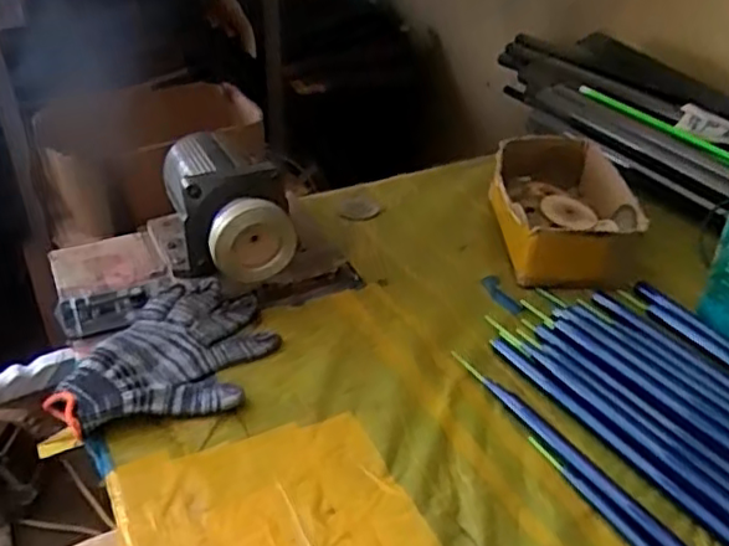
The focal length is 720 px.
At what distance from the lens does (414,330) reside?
0.63 meters

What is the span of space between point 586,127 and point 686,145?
0.377 feet

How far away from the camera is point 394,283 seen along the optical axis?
68.2 centimetres

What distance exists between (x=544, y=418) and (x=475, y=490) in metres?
0.09

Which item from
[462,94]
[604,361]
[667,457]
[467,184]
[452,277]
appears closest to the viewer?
[667,457]

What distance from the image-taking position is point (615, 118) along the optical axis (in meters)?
0.89

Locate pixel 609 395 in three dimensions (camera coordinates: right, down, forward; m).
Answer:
(0.192, 0.096, 0.566)

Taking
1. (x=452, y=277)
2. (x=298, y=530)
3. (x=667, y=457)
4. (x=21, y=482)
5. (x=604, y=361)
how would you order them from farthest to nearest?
(x=21, y=482) > (x=452, y=277) > (x=604, y=361) > (x=667, y=457) > (x=298, y=530)

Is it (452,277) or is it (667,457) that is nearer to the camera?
(667,457)

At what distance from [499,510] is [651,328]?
24.9cm

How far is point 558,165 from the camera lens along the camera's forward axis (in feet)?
2.65

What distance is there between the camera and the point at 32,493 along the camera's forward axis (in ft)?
4.09

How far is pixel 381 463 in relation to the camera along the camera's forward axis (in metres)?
0.51

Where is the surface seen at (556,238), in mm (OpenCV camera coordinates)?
(171, -30, 642)

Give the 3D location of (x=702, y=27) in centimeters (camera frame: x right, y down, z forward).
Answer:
(58.8, -42.7, 125.4)

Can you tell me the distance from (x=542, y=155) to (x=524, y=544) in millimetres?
466

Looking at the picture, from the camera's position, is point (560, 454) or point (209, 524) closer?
point (209, 524)

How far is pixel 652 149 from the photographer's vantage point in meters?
0.86

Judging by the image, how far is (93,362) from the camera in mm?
575

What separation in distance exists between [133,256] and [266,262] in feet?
0.57

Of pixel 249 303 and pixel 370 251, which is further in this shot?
pixel 370 251

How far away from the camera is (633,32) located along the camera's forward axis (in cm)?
129.9

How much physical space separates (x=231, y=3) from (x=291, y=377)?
70.6cm
